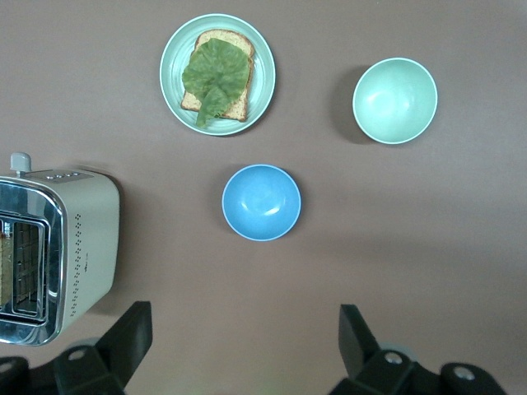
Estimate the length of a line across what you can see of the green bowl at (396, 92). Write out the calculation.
Physical size ≈ 13.5 cm
Edge pixels: (375, 140), (414, 61)
Size in pixels = √((414 − 375)² + (140 − 61)²) = 88 px
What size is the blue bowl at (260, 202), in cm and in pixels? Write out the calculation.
Physical size ≈ 13.8 cm
Edge pixels: (222, 202), (300, 202)
Size in pixels = 300 − 222 = 78 px
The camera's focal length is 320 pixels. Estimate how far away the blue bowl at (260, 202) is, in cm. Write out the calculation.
Distance = focal length × physical size / size in pixels = 320 × 13.8 / 78 = 56.6 cm
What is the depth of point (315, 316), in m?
0.64
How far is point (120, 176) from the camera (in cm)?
60.6
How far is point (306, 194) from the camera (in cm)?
60.0
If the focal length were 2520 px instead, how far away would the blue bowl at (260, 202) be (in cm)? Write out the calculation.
Distance = focal length × physical size / size in pixels = 2520 × 13.8 / 78 = 445.8 cm
